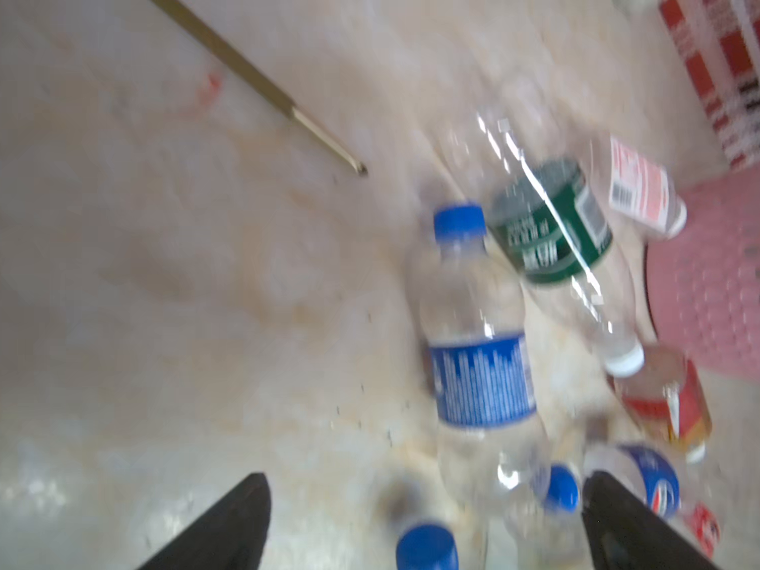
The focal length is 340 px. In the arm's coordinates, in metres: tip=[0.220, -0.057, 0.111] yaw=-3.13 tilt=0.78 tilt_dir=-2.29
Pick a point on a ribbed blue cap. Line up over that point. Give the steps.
Ribbed blue cap: at (563, 488)
Going straight down, the gripper lands at: (319, 416)
Gap right in the image ≈ 0.155 m
Gap up in the image ≈ -0.058 m
Image right, in the arm's axes = (cos(yaw), sin(yaw)) = (cos(-3.13), sin(-3.13)) = (-1.000, -0.012)
Image up, in the arm's axes = (-sin(yaw), cos(yaw)) = (0.012, -1.000)
Move = gap right × image right + gap up × image up = 0.155 × (-1.000, -0.012) + (-0.058) × (0.012, -1.000) = (-0.156, 0.056) m
Target = tip + move = (0.220, -0.057) + (-0.156, 0.056) = (0.064, -0.001) m
Distance to move = √((-0.156)² + 0.056²) = 0.166 m
Lined up before the move (within 0.02 m)? 0.166 ≥ 0.02, so no
